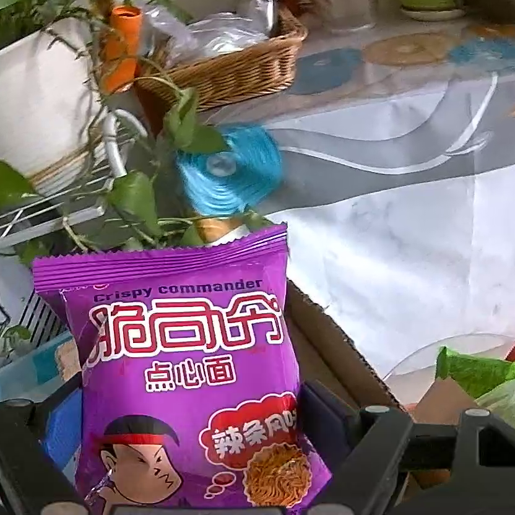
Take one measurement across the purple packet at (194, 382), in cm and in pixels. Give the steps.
Actual size ≈ 5.8 cm
Endpoints: (82, 402), (297, 365)
Size in pixels = sqrt((297 - 82)^2 + (402 - 365)^2) = 218 px
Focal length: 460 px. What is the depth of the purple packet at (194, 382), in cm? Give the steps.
Distance from the camera = focal length * actual size / size in pixels = 460 * 5.8 / 218 = 12.2 cm
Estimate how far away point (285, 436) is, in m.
0.112
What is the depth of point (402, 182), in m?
0.435
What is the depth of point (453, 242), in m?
0.472
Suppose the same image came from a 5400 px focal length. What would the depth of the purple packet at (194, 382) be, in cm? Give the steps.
Distance from the camera = focal length * actual size / size in pixels = 5400 * 5.8 / 218 = 143.7 cm
